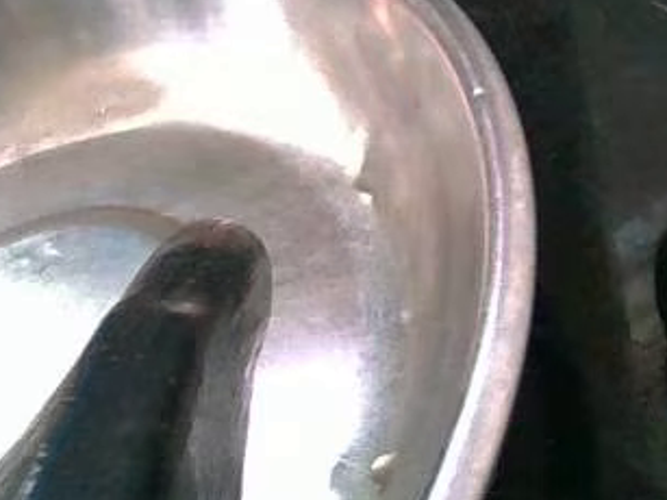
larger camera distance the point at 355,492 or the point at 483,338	The point at 355,492
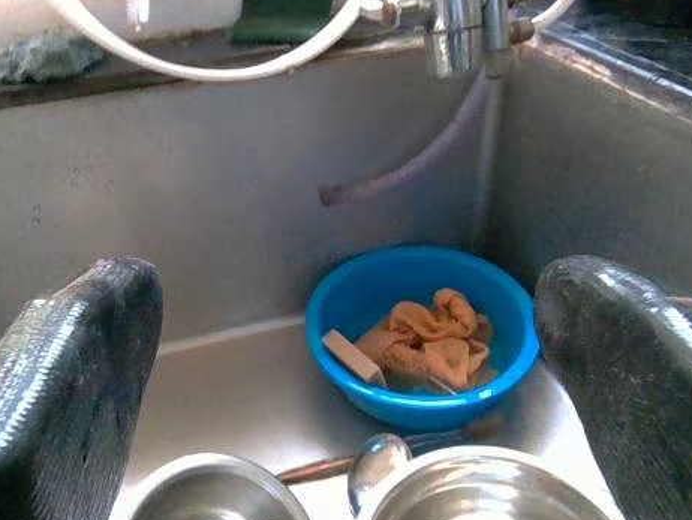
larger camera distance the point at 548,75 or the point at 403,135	The point at 403,135
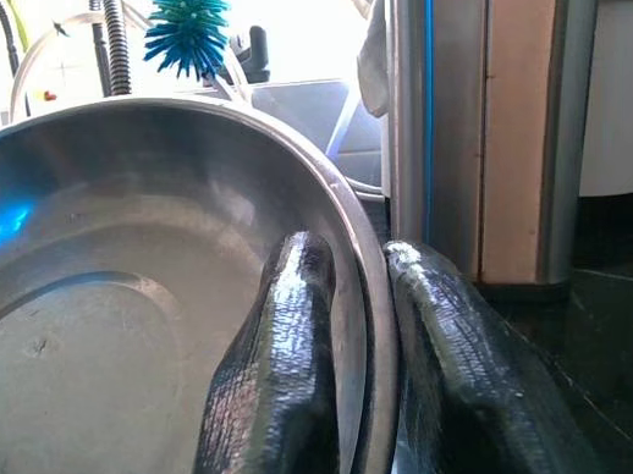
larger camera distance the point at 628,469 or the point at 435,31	The point at 435,31
